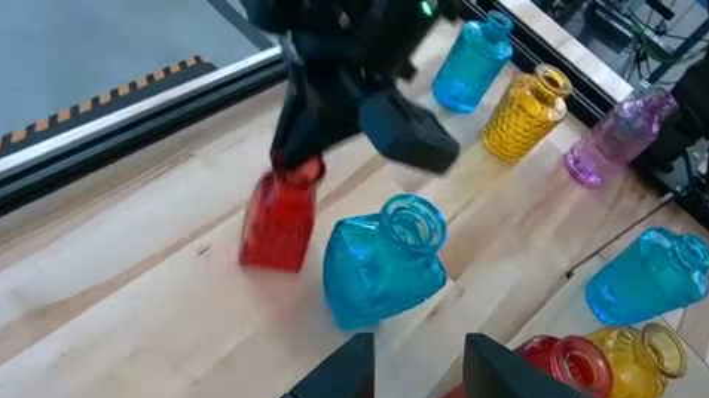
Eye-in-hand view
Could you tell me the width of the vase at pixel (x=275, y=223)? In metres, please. 0.051
